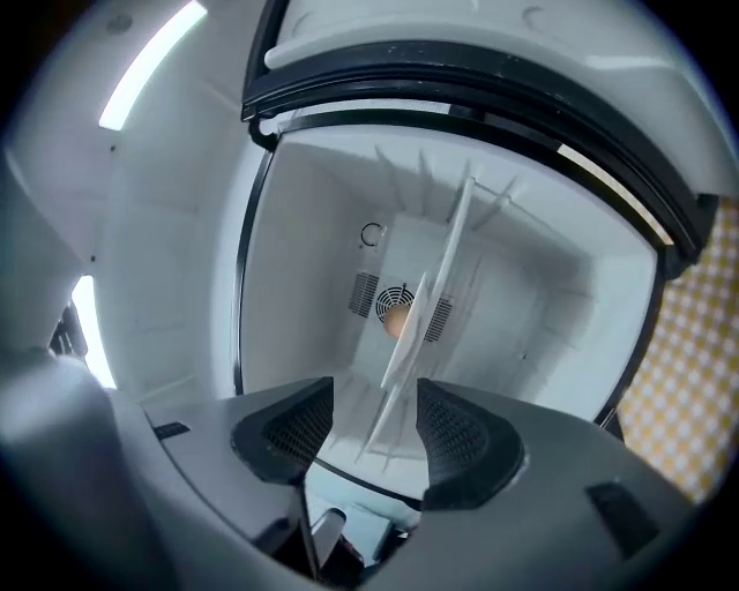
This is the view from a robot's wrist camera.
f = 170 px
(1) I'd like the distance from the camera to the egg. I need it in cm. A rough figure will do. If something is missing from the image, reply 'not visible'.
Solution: 20cm
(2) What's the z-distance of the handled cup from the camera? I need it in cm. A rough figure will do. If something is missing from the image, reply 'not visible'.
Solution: not visible
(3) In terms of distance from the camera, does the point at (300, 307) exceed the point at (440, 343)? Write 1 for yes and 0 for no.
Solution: 0
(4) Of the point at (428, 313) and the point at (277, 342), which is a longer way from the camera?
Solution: the point at (277, 342)
